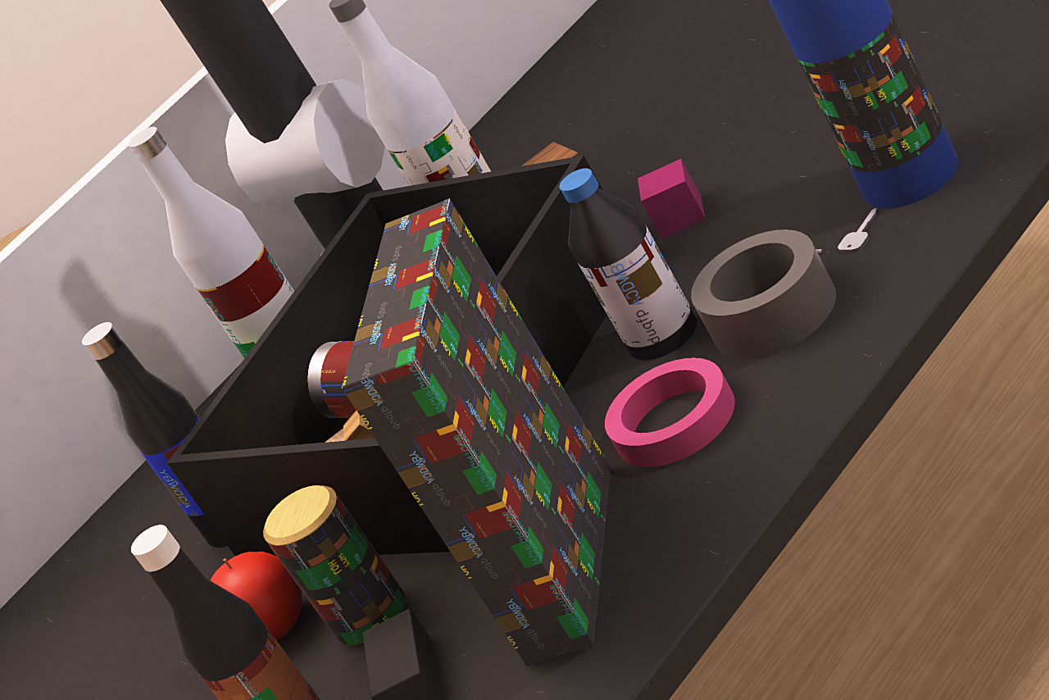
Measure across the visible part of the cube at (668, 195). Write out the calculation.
True size ≈ 6.0 cm
Endpoints: (657, 170), (684, 228)
Size in pixels = √((684 − 657)² + (228 − 170)²) = 64 px
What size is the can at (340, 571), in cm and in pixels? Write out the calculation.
True size ≈ 12.4 cm
Endpoints: (287, 497), (378, 624)
Size in pixels = √((378 − 287)² + (624 − 497)²) = 156 px
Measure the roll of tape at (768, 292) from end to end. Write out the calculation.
True size ≈ 10.8 cm
Endpoints: (705, 324), (823, 265)
Size in pixels = √((823 − 705)² + (324 − 265)²) = 132 px
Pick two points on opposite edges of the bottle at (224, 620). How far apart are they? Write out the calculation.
True size ≈ 5.8 cm
Endpoints: (183, 652), (248, 603)
Size in pixels = √((248 − 183)² + (652 − 603)²) = 81 px
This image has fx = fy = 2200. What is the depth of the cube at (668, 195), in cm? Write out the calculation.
Distance from the camera = focal length × true size / size in pixels = 2200 × 6.0 / 64 = 206.2 cm
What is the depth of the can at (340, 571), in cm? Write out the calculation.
Distance from the camera = focal length × true size / size in pixels = 2200 × 12.4 / 156 = 174.9 cm
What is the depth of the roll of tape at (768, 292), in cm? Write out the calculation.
Distance from the camera = focal length × true size / size in pixels = 2200 × 10.8 / 132 = 180.0 cm
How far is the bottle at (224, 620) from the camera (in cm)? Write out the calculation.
Distance from the camera = focal length × true size / size in pixels = 2200 × 5.8 / 81 = 157.5 cm
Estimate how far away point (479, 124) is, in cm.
244.0
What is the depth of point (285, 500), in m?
1.747
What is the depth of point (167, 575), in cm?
157.0
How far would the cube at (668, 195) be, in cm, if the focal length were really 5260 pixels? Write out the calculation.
Distance from the camera = focal length × true size / size in pixels = 5260 × 6.0 / 64 = 493.1 cm
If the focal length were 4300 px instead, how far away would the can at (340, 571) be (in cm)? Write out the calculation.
Distance from the camera = focal length × true size / size in pixels = 4300 × 12.4 / 156 = 341.8 cm
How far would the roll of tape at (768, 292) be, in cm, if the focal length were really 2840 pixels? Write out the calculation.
Distance from the camera = focal length × true size / size in pixels = 2840 × 10.8 / 132 = 232.4 cm
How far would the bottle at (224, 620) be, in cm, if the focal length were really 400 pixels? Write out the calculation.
Distance from the camera = focal length × true size / size in pixels = 400 × 5.8 / 81 = 28.6 cm
